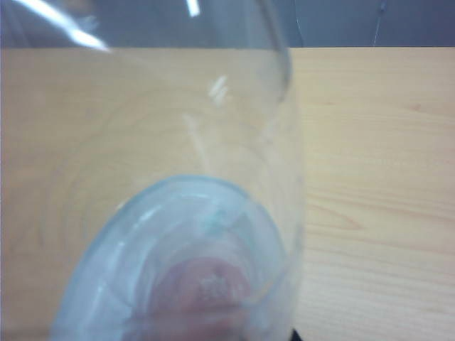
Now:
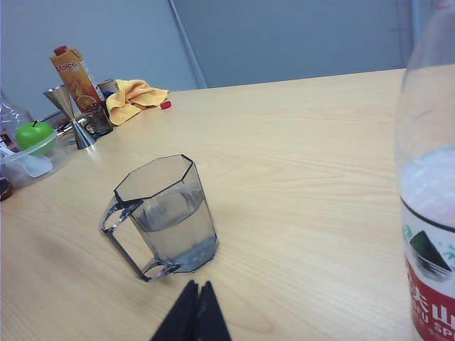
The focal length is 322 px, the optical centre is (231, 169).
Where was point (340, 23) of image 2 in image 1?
out of view
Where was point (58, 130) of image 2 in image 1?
out of view
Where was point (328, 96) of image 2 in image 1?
[143, 74]
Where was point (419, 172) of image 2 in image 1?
moved
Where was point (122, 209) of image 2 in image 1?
out of view
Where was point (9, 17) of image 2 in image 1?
out of view
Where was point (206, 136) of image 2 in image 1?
out of view
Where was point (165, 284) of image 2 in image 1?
out of view
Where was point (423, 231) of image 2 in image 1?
moved
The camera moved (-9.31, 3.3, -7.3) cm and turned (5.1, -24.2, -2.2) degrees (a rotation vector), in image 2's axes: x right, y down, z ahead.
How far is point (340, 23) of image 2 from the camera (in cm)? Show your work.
Same point in image 1: out of view, so can't triangulate
Estimated depth ~ 175.6 cm
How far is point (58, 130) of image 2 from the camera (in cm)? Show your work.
Same point in image 1: out of view, so can't triangulate
Estimated depth ~ 94.6 cm
